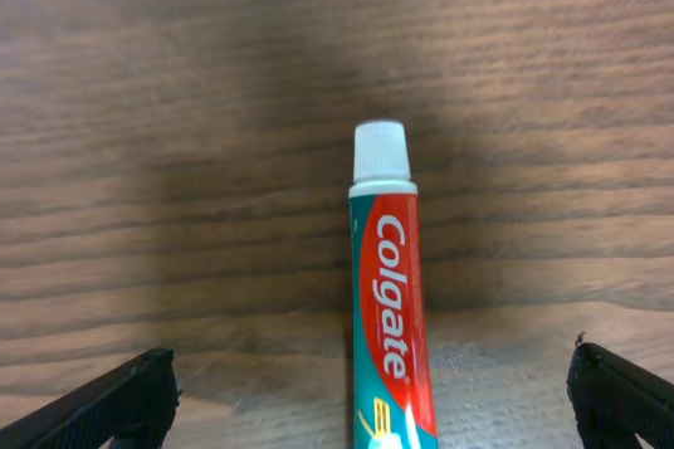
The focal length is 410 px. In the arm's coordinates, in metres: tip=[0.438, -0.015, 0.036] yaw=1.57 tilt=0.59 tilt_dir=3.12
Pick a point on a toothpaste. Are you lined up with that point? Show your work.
Toothpaste: at (394, 406)
Where the gripper would land: (360, 349)
Error right in the picture ~ 0.010 m
Error up in the picture ~ -0.017 m
Picture right, in the arm's axes = (cos(yaw), sin(yaw)) = (cos(1.57), sin(1.57)) = (0.001, 1.000)
Picture up, in the arm's axes = (-sin(yaw), cos(yaw)) = (-1.000, 0.001)
Move = error right * picture right + error up * picture up = 0.010 * (0.001, 1.000) + (-0.017) * (-1.000, 0.001) = (0.017, 0.010) m
New position = tip + move = (0.438, -0.015) + (0.017, 0.010) = (0.455, -0.005) m
Distance to move = sqrt(0.017**2 + 0.010**2) = 0.01972 m
Lined up (within 0.02 m)? 0.01972 < 0.02, so yes
